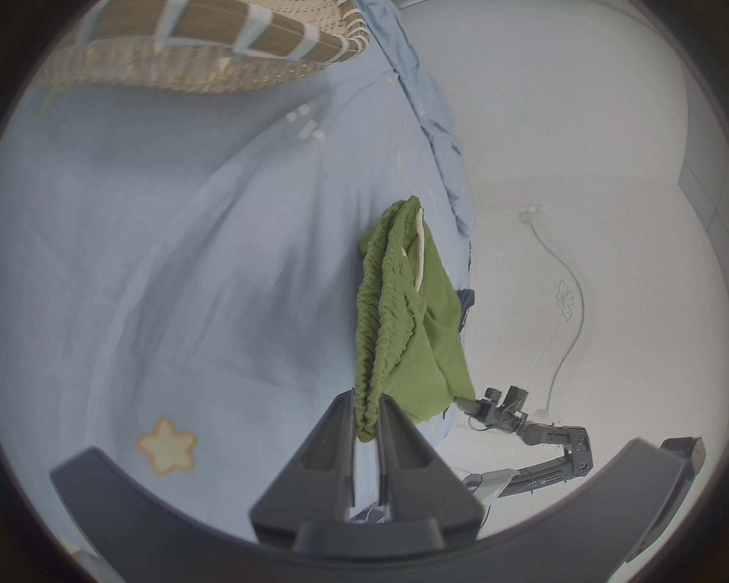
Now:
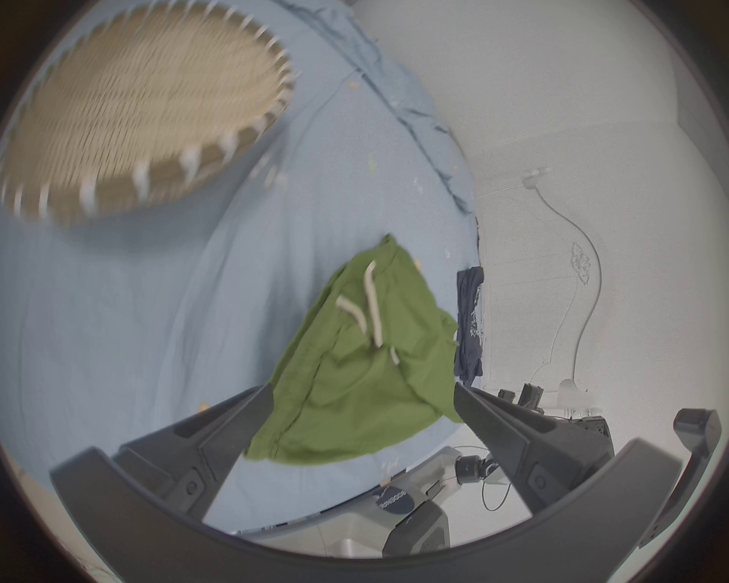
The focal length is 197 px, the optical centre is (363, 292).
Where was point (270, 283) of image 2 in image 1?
[284, 257]
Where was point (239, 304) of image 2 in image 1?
[236, 276]
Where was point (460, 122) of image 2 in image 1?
[468, 149]
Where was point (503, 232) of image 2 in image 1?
[494, 260]
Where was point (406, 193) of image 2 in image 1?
[423, 200]
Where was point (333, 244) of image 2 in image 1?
[359, 230]
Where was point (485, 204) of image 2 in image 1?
[479, 230]
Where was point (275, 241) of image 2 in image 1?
[299, 204]
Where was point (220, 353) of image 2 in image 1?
[195, 347]
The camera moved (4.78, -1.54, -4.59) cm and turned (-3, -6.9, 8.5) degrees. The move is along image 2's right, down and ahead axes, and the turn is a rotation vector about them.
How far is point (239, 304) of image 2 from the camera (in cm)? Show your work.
Same point in image 1: (236, 276)
Lens distortion: too large to triangulate
Depth by eye ≈ 15.6 cm
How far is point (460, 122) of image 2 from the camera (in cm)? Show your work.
Same point in image 1: (468, 149)
Lens distortion: too large to triangulate
Depth by eye ≈ 116.2 cm
